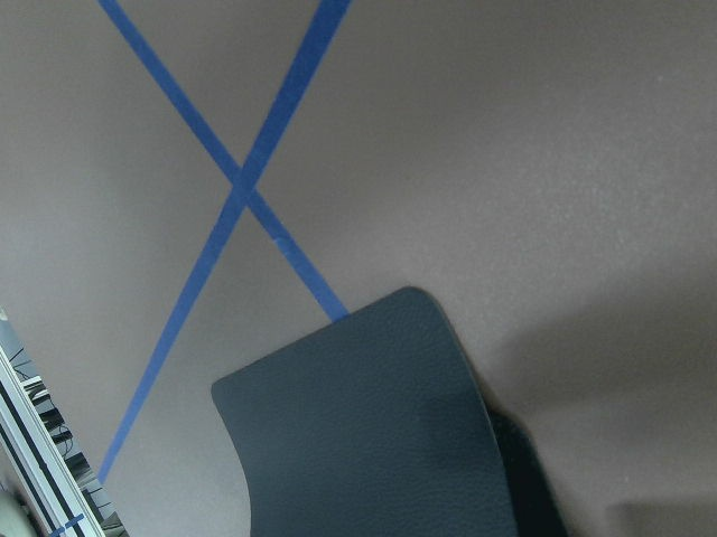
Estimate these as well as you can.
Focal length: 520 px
What is the depth value of the spot at 180,74 (inches)? Answer: 8.5 in.
Not the pixel distance, the real one: how far is the spot at 517,455 from the spot at 180,74 (inches)? Answer: 7.7 in.
How much greater is the camera distance to the spot at 272,432 than to the spot at 401,402 (inches)? Answer: 2.4 in.
Estimate the camera's range to the spot at 560,472. I need it in inches. Answer: 6.0 in.
If you measured straight from the spot at 493,352 to the spot at 401,402 with a ruler, what would you get (inches)? Answer: 1.7 in.
